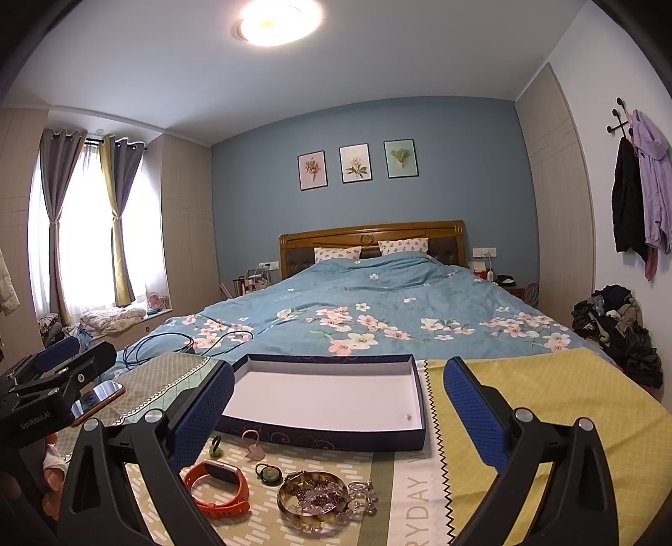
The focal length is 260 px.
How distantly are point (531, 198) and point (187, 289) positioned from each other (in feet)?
12.303

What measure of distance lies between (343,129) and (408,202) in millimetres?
1029

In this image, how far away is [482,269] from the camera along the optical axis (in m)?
2.201

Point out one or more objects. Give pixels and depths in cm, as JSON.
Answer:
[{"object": "orange watch", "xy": [218, 489], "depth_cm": 17.8}, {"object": "box", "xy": [323, 393], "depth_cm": 36.6}]

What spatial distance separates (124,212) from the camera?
1.900m

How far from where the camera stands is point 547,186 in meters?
1.646

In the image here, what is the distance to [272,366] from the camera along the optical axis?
1.455ft

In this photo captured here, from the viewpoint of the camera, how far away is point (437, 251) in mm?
2163

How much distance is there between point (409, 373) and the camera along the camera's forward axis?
1.297ft

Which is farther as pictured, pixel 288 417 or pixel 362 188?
pixel 362 188

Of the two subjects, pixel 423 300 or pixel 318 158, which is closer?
pixel 423 300

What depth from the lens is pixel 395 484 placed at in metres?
0.185

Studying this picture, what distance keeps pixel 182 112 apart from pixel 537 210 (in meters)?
3.665

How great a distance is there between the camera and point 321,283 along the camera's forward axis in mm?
1748

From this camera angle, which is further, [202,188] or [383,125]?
[202,188]

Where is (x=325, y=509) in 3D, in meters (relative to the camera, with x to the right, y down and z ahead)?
(-0.010, 0.190, 0.164)

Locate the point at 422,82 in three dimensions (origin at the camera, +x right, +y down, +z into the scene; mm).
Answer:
(811, -1974, 1757)

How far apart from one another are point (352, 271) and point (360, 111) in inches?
68.35
